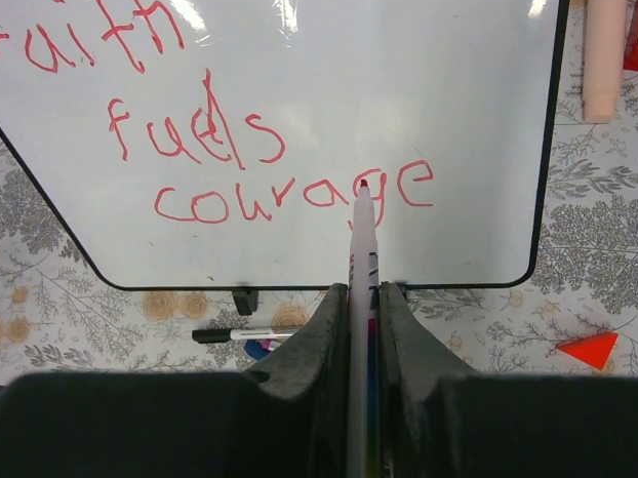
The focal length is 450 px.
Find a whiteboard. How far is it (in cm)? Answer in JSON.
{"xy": [197, 106], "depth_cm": 31.3}
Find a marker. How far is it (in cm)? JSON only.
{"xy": [363, 239], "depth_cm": 15.9}
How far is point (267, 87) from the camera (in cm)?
29.7
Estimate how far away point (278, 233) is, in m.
0.379
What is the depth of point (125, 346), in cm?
46.6
